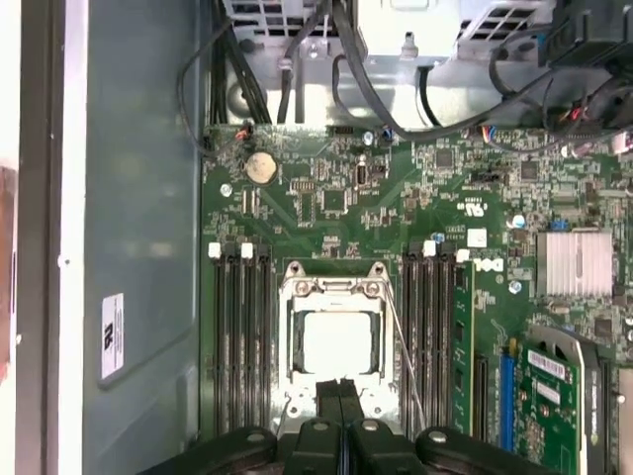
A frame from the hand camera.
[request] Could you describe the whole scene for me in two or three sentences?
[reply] A green circuit board sits in an open metal case, with a bright, metal-framed processor near the middle and long dark memory slots on both sides. Black cables run across the top, and a finned silver heatsink sits on the right. A black gripper reaches in from the bottom edge, and a grey panel with a white label is on the left.
[request] The green motherboard at pixel column 326, row 198 is how far from the camera? I need it in cm. Reply in plain English.
[reply] 26.2 cm from the camera.
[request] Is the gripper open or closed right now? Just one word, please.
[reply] Closed
[request] What distance separates the spot at pixel column 333, row 289 from the camera? I need it in cm. Reply in plain English.
[reply] 25.6 cm.
[request] How much distance lies between the cpu at pixel column 336, row 341 and the green motherboard at pixel column 326, row 198, point to point? I need it in cm. Reply in plain English.
[reply] Close to 9.4 cm.
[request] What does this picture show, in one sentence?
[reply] It shows a black gripper over a green computer motherboard inside an open metal case.
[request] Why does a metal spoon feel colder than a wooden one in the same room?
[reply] Metal conducts heat away from your hand faster than wood does.
